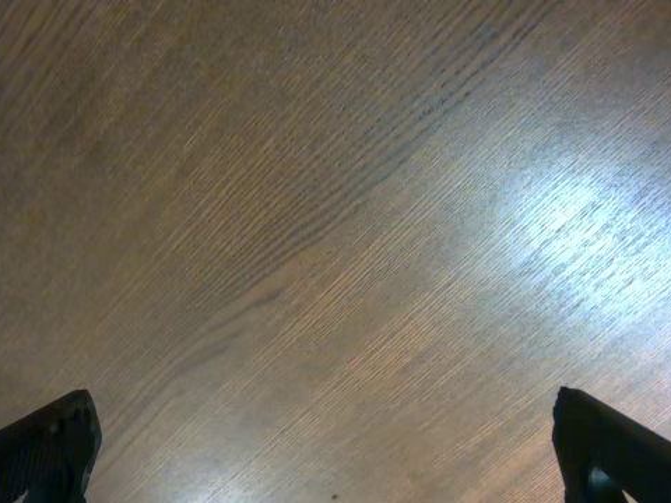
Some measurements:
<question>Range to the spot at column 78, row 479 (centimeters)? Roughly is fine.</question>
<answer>I'd say 9 cm.</answer>
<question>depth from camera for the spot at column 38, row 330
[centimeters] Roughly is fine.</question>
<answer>About 27 cm from the camera.</answer>
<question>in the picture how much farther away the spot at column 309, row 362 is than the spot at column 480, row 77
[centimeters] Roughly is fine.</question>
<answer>Estimated 5 cm.</answer>
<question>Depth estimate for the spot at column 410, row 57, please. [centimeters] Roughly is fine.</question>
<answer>I'd say 24 cm.</answer>
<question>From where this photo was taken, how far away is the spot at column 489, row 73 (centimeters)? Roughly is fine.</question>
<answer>Its depth is about 25 cm.</answer>
